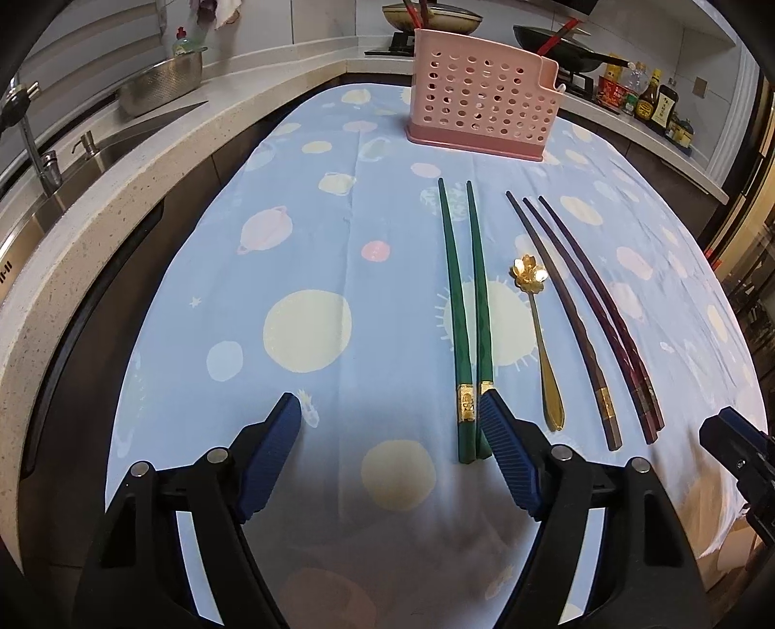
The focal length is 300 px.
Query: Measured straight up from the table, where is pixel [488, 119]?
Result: It's 42 millimetres up.
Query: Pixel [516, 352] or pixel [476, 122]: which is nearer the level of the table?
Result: Pixel [516, 352] is lower.
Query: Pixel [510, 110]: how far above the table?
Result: Its height is 59 millimetres.
